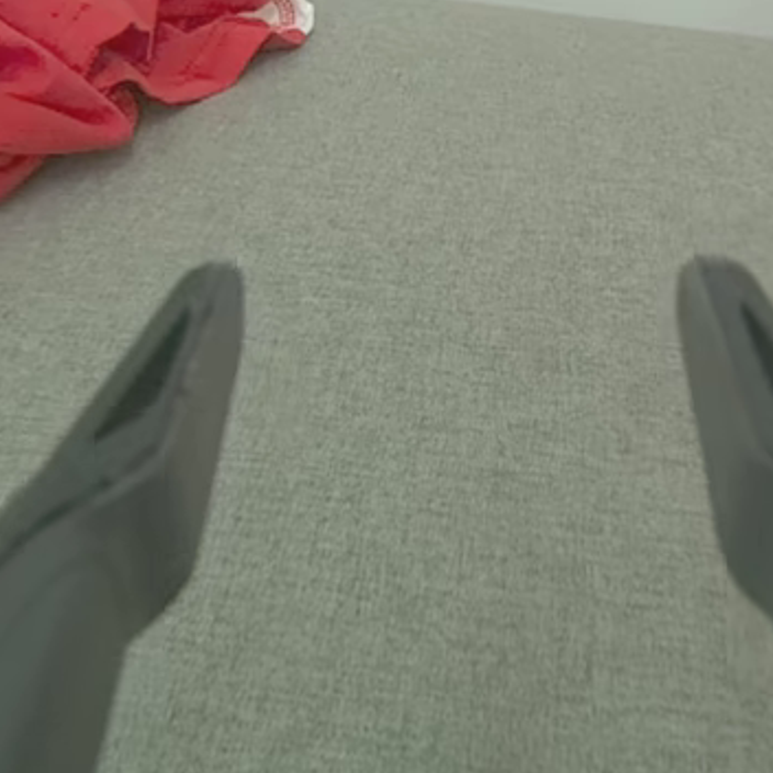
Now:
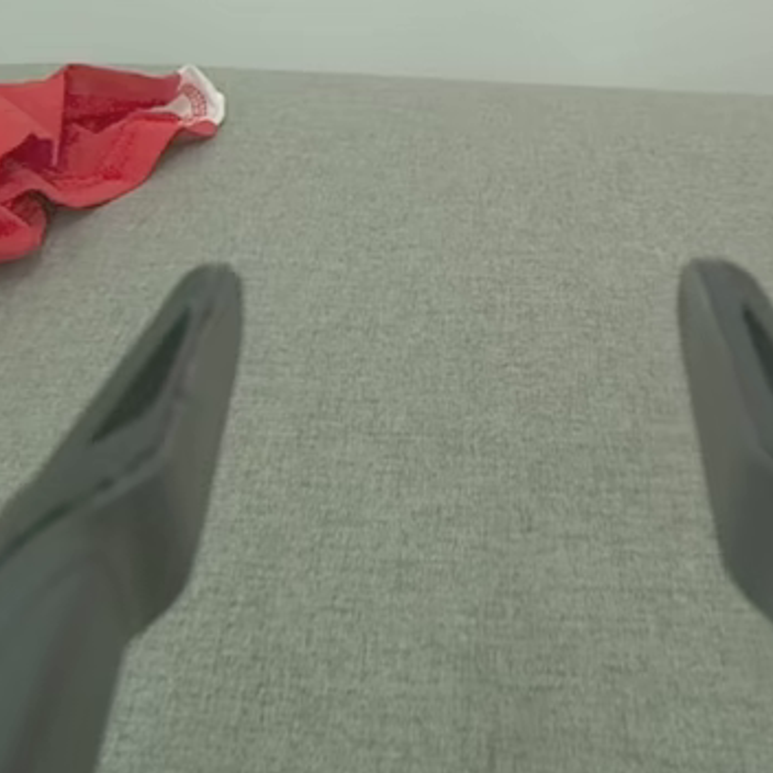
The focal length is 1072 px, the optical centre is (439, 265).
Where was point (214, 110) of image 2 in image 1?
[302, 20]
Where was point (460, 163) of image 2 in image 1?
[553, 89]
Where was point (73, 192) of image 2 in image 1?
[165, 87]
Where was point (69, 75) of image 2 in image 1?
out of view
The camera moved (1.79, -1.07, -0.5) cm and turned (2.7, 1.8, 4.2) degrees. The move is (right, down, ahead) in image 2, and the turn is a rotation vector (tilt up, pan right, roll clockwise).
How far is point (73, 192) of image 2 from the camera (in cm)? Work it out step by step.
In image 1: (165, 87)
Lens distortion: small
With the camera's turn undone = (165, 87) rotated by (-2.7, -1.8, -4.2) degrees = (120, 159)
Shift in x = 120 - 73 = 47 px
Pixels from centre = 120 - 439 = -319 px
Depth = (focal length * move right - pixels from centre * move ahead) / shift = (1072 * 1.79 - (-319) * (-0.5)) / 47 = (1918.88 - 159.5) / 47 = 1759.38 / 47 = 37.4 cm
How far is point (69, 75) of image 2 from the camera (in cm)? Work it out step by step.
In image 1: out of view, so can't triangulate
Depth: about 38.6 cm
